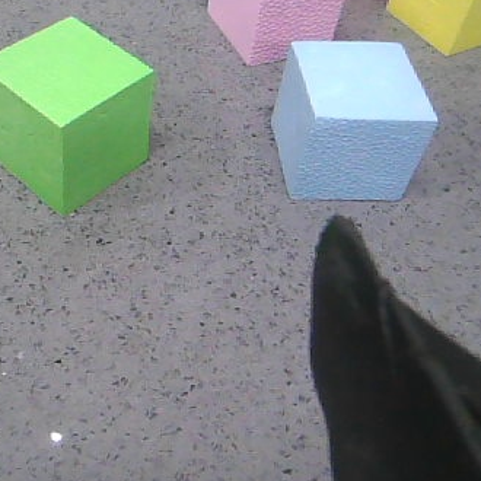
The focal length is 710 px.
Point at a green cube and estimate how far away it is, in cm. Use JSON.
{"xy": [67, 110], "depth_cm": 31.6}
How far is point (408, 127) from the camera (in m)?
0.34
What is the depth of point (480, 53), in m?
0.48
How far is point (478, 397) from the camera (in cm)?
7.5
